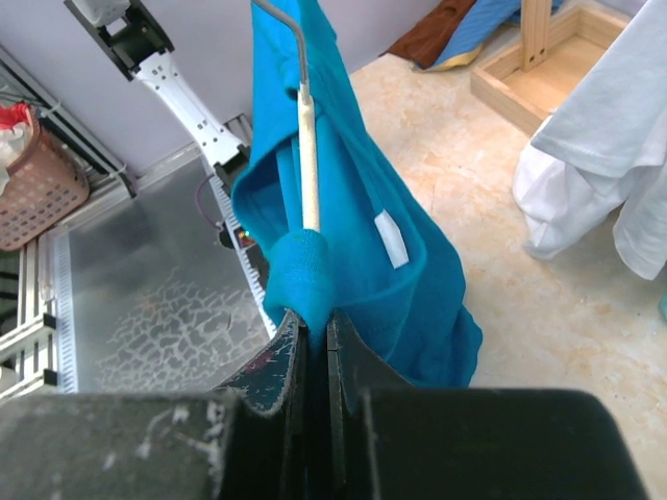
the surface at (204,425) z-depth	1.2 in.
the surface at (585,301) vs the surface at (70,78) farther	The surface at (70,78).
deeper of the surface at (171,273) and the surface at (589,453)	The surface at (171,273).
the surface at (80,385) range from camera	27.0 in.
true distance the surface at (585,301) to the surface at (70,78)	36.0 in.
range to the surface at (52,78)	28.3 in.
